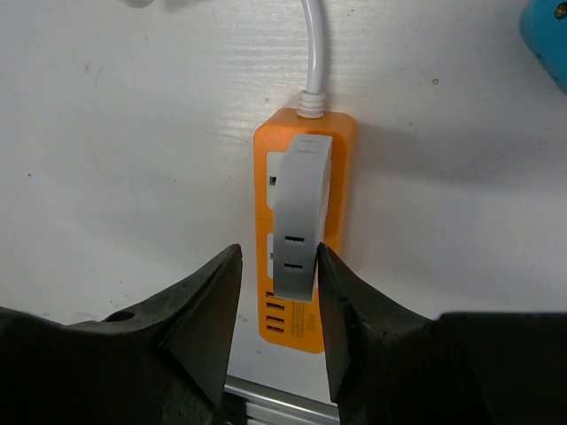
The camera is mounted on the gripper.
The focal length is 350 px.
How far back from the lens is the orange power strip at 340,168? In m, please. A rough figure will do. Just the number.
0.17
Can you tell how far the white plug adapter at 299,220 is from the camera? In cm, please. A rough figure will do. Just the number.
14
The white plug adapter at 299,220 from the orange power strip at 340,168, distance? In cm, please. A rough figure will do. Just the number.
5
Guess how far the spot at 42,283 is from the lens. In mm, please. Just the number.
352
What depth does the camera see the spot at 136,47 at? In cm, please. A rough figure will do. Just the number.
20
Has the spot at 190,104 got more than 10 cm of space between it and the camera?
yes
